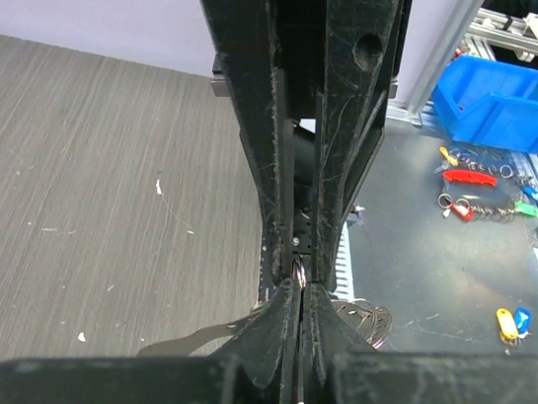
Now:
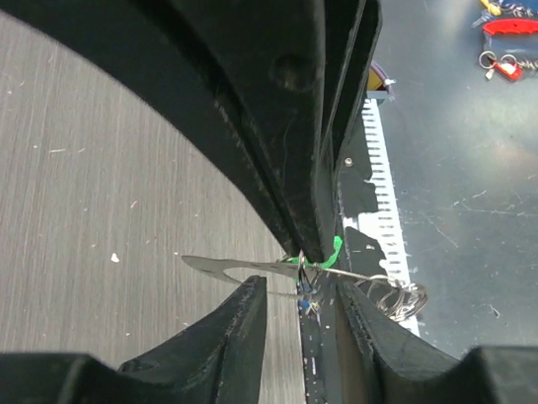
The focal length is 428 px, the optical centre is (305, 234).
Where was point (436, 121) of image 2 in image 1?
[398, 247]
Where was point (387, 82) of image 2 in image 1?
[357, 208]
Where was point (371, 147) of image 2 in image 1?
[338, 263]
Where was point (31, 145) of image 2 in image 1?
[25, 221]
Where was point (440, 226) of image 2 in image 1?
[395, 343]
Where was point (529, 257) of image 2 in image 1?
hidden
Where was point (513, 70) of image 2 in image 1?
[466, 212]
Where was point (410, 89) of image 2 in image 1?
[377, 217]
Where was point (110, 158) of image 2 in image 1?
[97, 243]
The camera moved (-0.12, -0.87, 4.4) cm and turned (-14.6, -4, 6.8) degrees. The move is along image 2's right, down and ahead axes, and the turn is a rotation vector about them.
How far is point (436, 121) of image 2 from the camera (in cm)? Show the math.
In image 1: (398, 247)
Lens distortion: small
Without the rotation = (398, 247) rotated by (14.6, 4, -6.8) degrees = (427, 122)
Shift in x = 427 - 436 = -9 px, too small to triangulate
Depth by eye: about 58.1 cm
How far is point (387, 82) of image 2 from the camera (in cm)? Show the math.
In image 1: (357, 208)
Lens distortion: small
Without the rotation = (357, 208) rotated by (14.6, 4, -6.8) degrees = (381, 85)
Shift in x = 381 - 387 = -6 px, too small to triangulate
Depth by eye: about 59.7 cm
